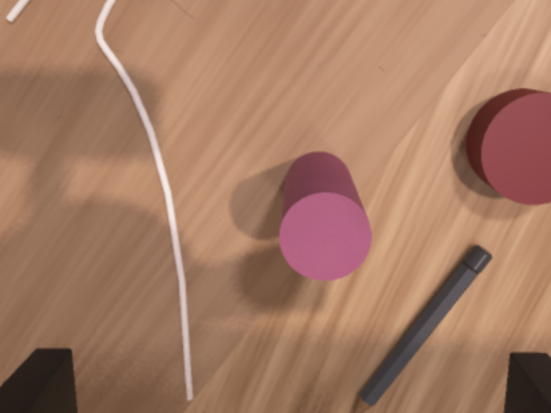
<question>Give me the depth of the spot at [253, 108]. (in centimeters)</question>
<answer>26.5 cm</answer>
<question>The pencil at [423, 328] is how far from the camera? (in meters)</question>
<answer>0.277 m</answer>
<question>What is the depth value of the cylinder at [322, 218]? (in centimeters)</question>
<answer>19.5 cm</answer>
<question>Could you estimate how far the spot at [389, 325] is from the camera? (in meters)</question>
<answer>0.287 m</answer>
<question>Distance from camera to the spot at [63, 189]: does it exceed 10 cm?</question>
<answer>yes</answer>
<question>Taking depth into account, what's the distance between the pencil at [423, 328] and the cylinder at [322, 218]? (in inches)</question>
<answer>4.2 in</answer>
